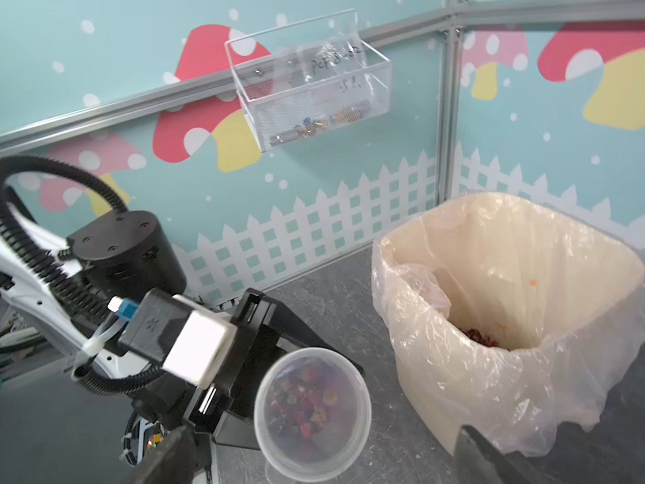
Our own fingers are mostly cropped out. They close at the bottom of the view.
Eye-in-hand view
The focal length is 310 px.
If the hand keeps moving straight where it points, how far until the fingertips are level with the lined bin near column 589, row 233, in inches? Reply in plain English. Moving straight along its axis, the tool tip reaches the level of the lined bin near column 589, row 233 after 10.0 inches.
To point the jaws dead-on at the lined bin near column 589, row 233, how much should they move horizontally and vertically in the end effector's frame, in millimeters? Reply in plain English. Aligning the claw with the lined bin near column 589, row 233 in the gripper's frame takes 277 millimeters right and 26 millimeters down.
